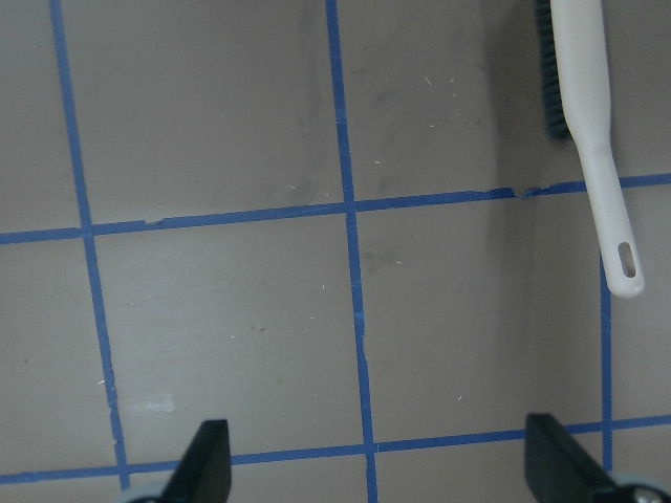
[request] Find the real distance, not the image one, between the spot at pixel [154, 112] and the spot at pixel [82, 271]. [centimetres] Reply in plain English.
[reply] 16.3 cm or so.
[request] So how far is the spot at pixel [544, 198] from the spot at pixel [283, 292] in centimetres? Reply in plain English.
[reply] ~25.9 cm
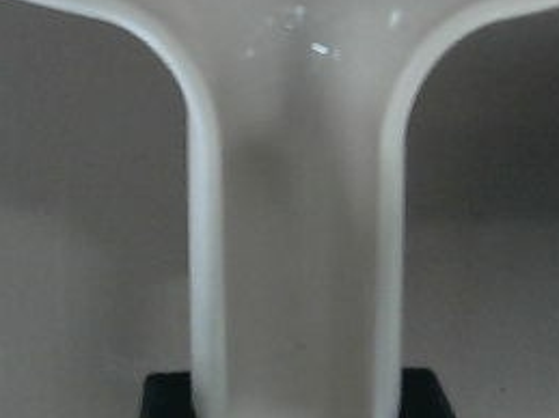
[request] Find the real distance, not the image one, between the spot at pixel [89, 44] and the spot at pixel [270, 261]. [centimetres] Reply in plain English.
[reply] 7.5 cm or so.
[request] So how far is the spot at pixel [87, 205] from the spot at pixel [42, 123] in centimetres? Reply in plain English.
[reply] ~2.0 cm
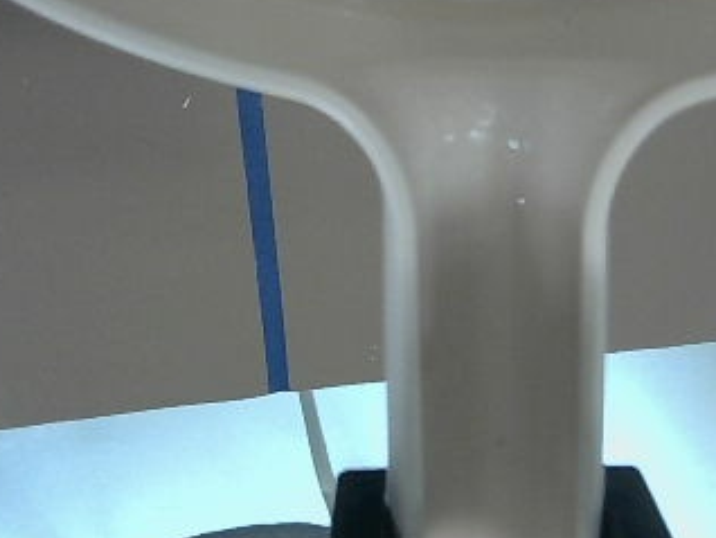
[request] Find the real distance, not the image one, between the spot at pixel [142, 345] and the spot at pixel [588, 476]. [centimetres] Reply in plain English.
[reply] 36.9 cm or so.
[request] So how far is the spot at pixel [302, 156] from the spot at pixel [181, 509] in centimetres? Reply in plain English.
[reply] ~133.1 cm
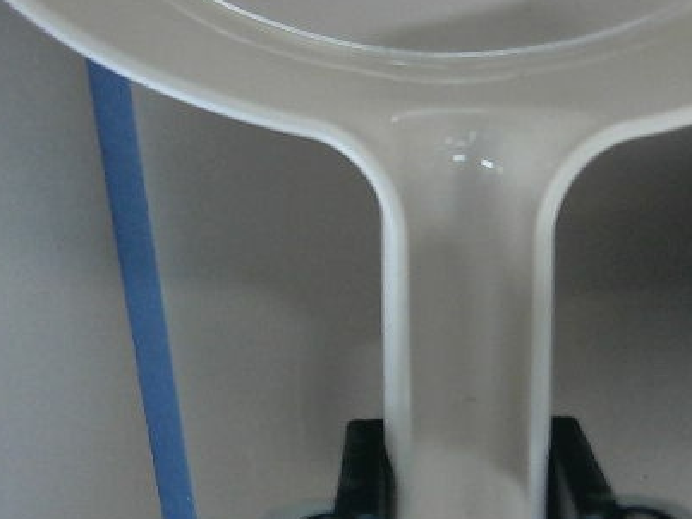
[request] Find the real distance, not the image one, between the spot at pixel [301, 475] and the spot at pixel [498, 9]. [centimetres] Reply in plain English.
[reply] 13.9 cm or so.
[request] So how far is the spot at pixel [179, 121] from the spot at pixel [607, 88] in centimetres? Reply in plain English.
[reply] ~10.6 cm
